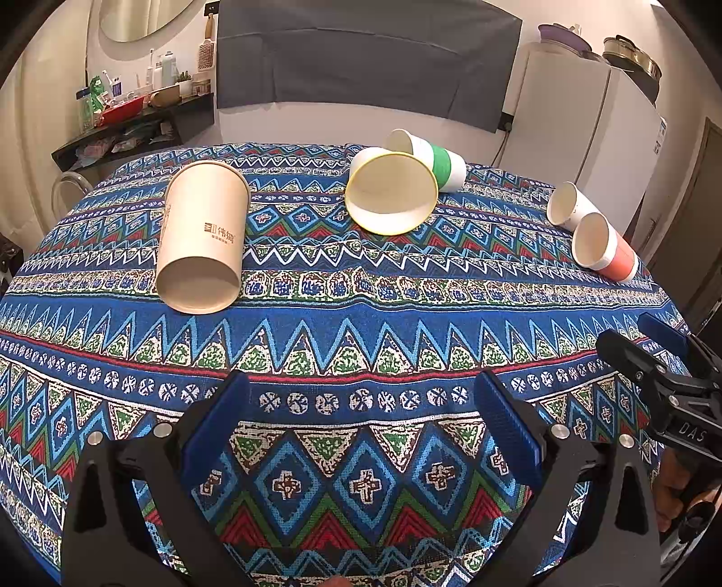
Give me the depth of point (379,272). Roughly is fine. Around 20 cm.
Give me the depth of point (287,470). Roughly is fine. Around 10 cm.
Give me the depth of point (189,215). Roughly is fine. Around 13 cm.
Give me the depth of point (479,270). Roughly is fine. Around 22 cm.
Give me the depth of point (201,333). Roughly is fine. Around 14 cm.
